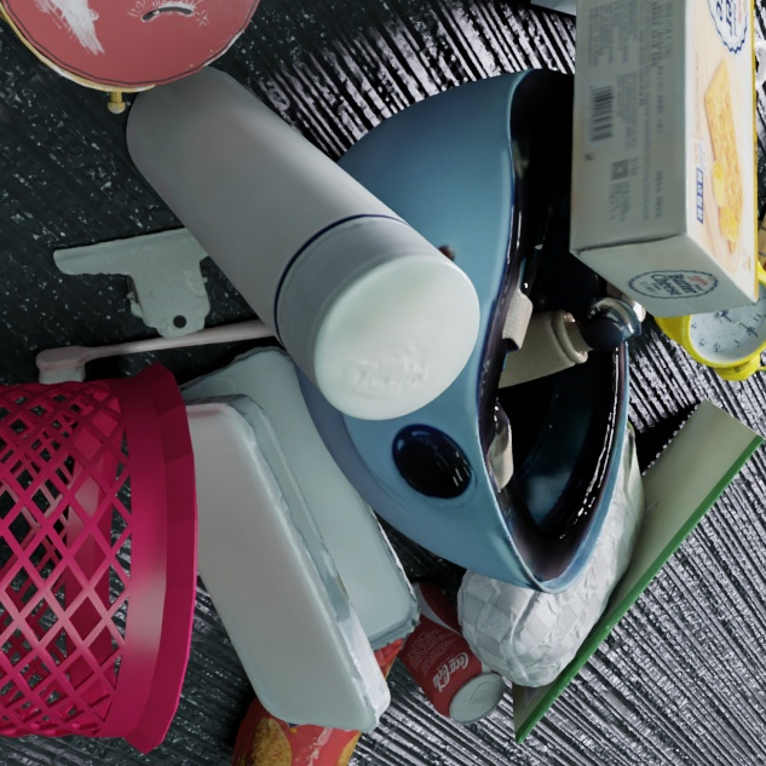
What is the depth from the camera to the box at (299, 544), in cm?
63.7
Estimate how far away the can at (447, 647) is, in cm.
76.6
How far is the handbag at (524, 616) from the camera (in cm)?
72.7
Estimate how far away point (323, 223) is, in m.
0.429
